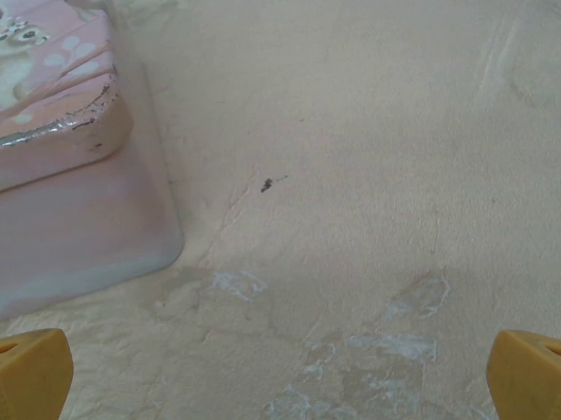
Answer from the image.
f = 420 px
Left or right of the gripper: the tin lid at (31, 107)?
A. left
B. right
A.
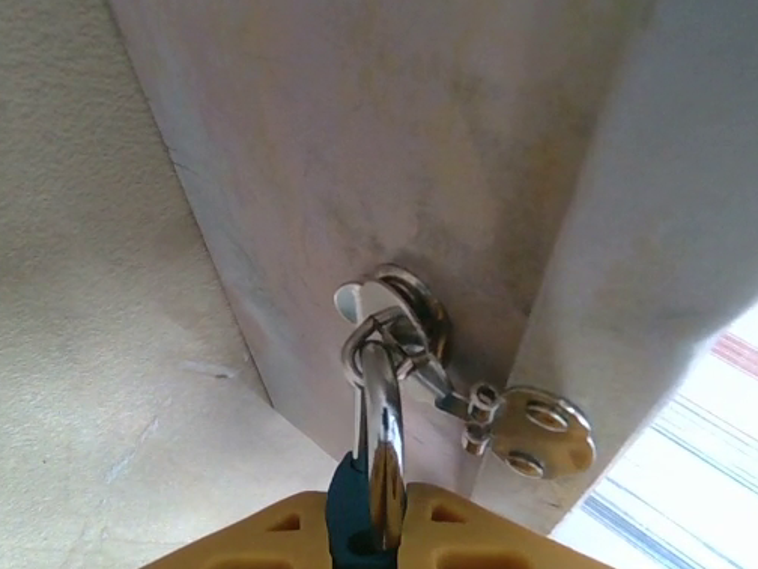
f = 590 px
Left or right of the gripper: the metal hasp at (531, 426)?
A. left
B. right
B.
